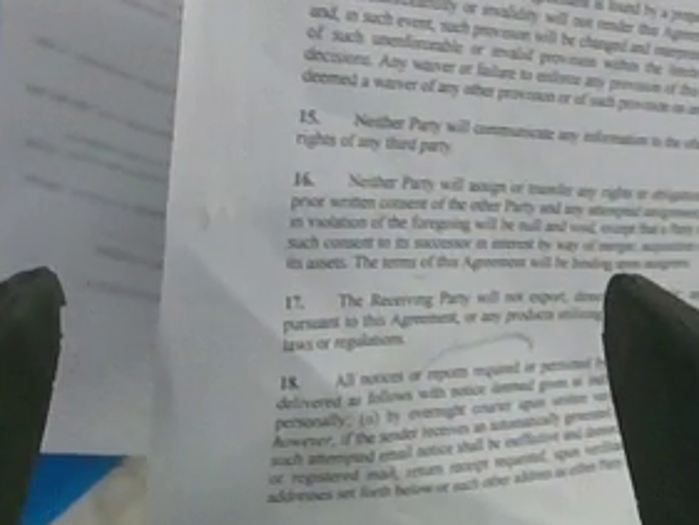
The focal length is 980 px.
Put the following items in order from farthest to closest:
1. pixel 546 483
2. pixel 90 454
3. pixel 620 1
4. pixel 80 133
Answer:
pixel 80 133
pixel 90 454
pixel 546 483
pixel 620 1

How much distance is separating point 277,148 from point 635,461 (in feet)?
0.30

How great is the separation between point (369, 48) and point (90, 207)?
0.949ft

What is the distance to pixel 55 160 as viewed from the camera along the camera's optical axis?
1.459 ft

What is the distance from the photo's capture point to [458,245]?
0.696ft

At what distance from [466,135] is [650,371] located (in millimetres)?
92

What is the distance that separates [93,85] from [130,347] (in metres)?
0.13

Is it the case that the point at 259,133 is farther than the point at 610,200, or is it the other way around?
the point at 610,200

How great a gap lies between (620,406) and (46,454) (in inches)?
12.50

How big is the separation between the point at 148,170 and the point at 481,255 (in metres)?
0.30

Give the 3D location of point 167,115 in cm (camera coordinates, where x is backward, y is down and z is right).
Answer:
(-50.3, -7.6, -9.4)

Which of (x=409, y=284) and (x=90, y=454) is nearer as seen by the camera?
(x=409, y=284)

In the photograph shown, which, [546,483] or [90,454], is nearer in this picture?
[546,483]

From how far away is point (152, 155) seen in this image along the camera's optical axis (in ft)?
1.60

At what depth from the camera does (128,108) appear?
0.48 meters

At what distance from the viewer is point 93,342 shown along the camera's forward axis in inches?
17.27

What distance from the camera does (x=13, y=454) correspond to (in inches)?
5.22

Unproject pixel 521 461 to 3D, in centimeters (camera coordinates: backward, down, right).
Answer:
(-23.0, 4.6, 4.0)

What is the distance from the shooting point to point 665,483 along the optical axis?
121 mm

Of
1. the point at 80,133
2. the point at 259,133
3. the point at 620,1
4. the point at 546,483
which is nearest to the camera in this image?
the point at 259,133

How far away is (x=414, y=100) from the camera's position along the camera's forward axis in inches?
7.87

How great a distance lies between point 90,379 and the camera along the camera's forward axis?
43.2 cm

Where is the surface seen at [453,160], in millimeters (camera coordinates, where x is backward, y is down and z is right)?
(-207, -22, 22)
